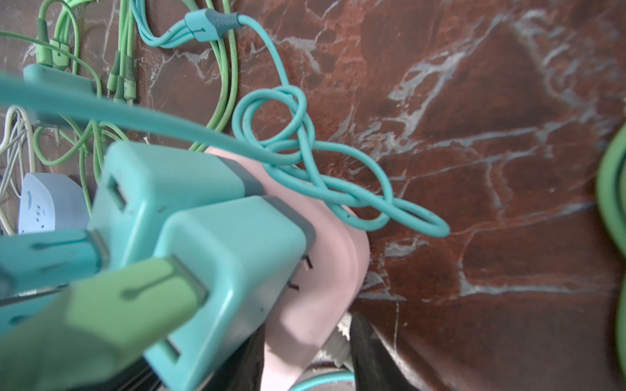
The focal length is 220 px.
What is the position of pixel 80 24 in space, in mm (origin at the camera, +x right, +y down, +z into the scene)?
(-240, -172, 235)

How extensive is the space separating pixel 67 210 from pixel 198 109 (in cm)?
17.4

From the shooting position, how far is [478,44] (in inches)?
3.38

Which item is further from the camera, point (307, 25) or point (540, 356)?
point (307, 25)

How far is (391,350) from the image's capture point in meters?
0.10

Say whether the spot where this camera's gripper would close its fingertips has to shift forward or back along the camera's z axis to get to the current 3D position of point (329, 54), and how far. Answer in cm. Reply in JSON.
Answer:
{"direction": "forward", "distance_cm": 1.8}

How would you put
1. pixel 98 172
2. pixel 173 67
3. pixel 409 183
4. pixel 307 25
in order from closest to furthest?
pixel 409 183
pixel 307 25
pixel 173 67
pixel 98 172

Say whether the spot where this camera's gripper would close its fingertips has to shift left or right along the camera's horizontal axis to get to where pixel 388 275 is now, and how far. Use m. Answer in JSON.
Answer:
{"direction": "right", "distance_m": 0.040}

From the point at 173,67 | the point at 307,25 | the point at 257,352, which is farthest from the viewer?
the point at 173,67

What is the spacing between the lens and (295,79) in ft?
0.40

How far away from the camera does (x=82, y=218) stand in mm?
219

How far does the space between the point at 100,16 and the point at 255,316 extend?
310mm

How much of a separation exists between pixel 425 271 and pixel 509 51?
85 mm

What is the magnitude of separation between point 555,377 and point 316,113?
0.447 feet

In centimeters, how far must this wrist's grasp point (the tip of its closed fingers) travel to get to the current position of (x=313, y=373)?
4.5

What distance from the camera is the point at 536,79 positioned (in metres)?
0.08

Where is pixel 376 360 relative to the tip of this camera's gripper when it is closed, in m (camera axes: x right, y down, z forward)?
(0.023, -0.004, -0.028)

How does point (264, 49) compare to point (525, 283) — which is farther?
point (264, 49)

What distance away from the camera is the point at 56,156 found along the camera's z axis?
10.70 inches

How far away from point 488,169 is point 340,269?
0.223 ft

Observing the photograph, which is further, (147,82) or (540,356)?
(147,82)

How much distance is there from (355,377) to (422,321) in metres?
0.04

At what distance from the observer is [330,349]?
0.327ft

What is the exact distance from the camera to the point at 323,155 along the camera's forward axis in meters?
0.12

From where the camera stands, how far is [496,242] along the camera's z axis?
85 mm

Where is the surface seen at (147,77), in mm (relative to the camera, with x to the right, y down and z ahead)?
(-131, -93, 183)

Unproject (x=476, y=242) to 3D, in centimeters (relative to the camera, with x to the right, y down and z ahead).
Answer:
(6.8, 1.7, 8.7)
